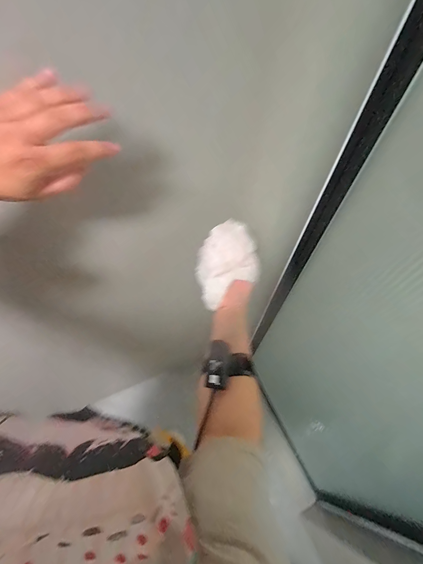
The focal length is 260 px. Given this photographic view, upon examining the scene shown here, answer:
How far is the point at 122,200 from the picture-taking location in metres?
0.514

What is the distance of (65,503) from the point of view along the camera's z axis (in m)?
0.198

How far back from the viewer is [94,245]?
0.560m

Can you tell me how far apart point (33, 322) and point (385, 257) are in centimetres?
156.1

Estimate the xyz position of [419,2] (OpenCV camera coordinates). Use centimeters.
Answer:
(25.5, -34.2, 31.5)

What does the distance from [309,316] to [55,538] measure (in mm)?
1538

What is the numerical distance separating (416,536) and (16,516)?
1.024 metres

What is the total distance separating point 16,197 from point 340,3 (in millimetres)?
465

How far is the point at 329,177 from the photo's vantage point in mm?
518

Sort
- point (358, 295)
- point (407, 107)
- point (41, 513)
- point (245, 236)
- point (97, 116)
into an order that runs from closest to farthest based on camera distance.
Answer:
point (41, 513), point (97, 116), point (245, 236), point (407, 107), point (358, 295)

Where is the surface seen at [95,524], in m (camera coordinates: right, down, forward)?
(-0.084, 0.176, 0.187)

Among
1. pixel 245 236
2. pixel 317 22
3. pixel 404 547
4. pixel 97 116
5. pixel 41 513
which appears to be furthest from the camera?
pixel 404 547

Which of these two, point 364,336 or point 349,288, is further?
point 349,288

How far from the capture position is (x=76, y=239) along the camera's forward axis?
0.529 metres

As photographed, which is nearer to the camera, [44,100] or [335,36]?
[44,100]

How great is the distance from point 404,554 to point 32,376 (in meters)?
1.084

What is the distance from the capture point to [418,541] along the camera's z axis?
696mm

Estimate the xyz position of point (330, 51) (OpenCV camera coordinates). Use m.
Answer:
(0.170, -0.330, 0.368)

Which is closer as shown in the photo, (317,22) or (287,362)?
(317,22)

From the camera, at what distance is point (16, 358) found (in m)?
0.536

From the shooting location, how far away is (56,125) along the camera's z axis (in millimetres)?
253

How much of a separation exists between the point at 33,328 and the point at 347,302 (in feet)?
4.669

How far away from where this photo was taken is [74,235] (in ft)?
1.710
